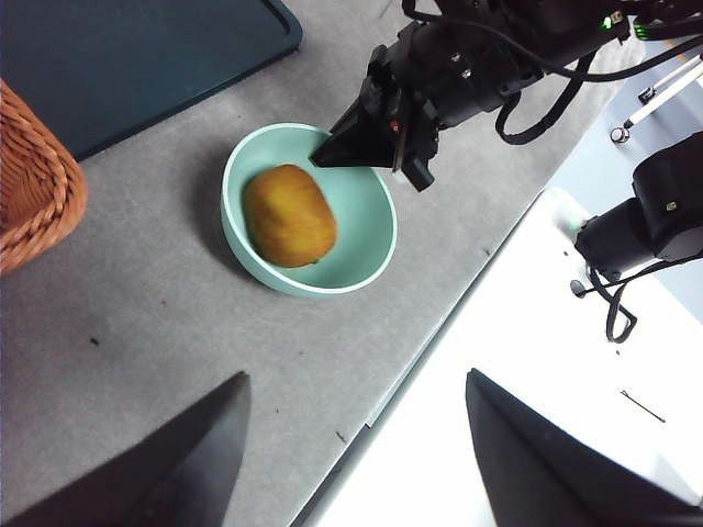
- Please tell me how far I should go up or down in the gripper frame to center on the basket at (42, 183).
- Go 2.1 centimeters up.
- How much more must the gripper move forward for its fingers to be level with the basket?
- Approx. 14.3 centimeters.
- Checking alignment with the basket: does the arm go left or right?
- Left, that's it.
